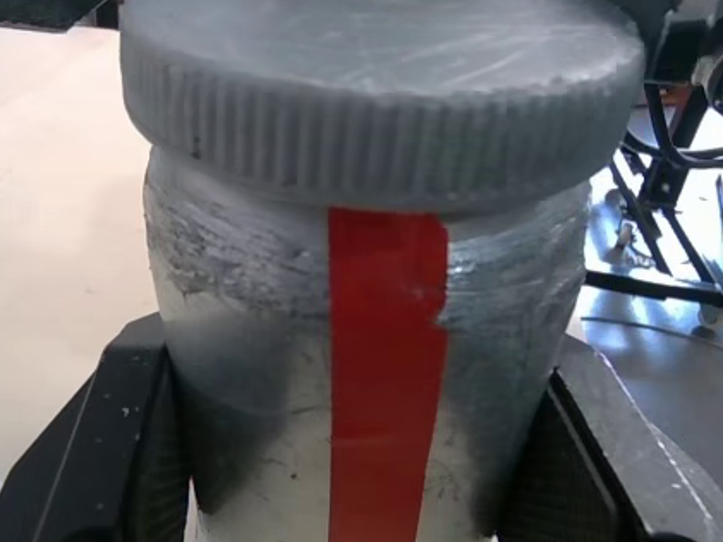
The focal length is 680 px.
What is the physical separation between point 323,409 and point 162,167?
0.088 ft

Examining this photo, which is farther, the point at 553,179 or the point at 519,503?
the point at 519,503

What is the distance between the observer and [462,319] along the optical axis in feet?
0.194

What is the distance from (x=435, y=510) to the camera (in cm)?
7.1

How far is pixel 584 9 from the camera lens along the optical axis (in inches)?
2.75

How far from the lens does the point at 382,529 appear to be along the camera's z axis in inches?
2.79

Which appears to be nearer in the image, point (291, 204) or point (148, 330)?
point (291, 204)

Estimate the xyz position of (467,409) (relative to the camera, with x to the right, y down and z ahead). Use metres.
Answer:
(0.010, 0.013, 0.064)

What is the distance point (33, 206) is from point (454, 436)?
351 mm

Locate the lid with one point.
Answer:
(380,67)

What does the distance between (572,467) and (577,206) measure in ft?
0.082

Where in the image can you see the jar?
[366,438]

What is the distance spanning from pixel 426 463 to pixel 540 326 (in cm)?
1.7

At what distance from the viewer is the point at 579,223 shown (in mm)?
65

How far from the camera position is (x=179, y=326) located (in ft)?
0.218

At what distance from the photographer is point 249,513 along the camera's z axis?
0.074 meters

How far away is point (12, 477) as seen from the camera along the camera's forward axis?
6.0 cm

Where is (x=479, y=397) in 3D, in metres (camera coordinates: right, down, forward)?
(0.011, 0.012, 0.064)
